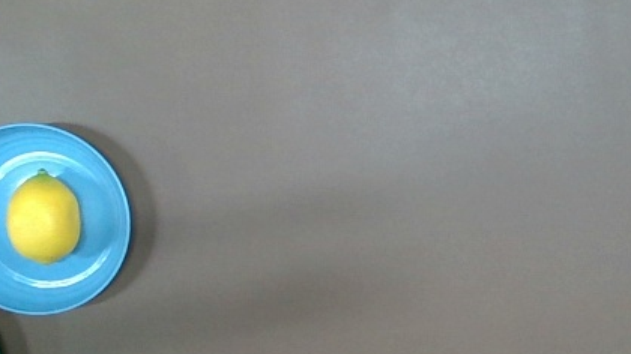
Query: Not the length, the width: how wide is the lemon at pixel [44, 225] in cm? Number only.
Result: 7.5
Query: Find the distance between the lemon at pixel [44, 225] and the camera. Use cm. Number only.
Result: 55.3
